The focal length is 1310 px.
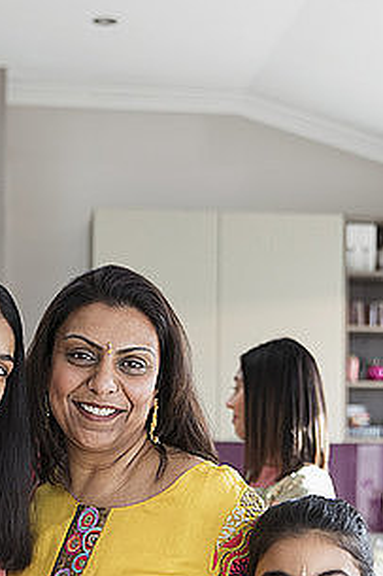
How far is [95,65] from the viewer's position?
209 inches

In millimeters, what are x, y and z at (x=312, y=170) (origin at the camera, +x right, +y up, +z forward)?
(523, 505, 5759)

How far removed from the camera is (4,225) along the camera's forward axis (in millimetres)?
5178

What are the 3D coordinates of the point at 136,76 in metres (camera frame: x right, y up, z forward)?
(-0.23, 0.87, 5.46)

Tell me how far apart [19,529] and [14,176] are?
3.95 m

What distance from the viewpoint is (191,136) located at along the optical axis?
5.71 metres

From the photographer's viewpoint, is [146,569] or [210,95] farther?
[210,95]

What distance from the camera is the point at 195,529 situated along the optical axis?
175cm

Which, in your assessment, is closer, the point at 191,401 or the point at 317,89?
the point at 191,401

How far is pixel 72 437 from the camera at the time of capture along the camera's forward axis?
183 cm

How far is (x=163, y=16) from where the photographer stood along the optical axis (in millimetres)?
4706

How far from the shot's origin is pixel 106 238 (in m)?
5.28

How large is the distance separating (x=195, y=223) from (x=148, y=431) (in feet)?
11.3

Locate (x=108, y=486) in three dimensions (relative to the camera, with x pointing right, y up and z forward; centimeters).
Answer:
(-12, -28, 185)

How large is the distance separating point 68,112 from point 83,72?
28 centimetres

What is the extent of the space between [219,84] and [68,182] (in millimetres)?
756

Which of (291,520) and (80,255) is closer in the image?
(291,520)

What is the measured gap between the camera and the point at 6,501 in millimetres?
1772

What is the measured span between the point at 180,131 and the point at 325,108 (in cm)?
63

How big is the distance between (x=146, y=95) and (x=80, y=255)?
2.43 feet

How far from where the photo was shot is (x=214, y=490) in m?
1.80
